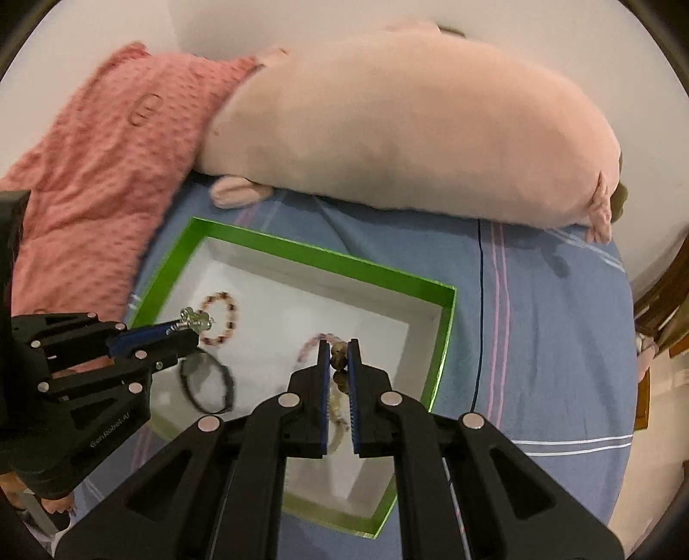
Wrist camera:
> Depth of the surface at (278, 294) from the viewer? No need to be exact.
~11 in
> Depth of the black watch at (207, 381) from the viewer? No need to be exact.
~9 in
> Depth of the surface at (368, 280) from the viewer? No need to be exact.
~9 in
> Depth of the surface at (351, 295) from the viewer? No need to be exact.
~11 in
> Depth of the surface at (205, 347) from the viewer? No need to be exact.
~10 in
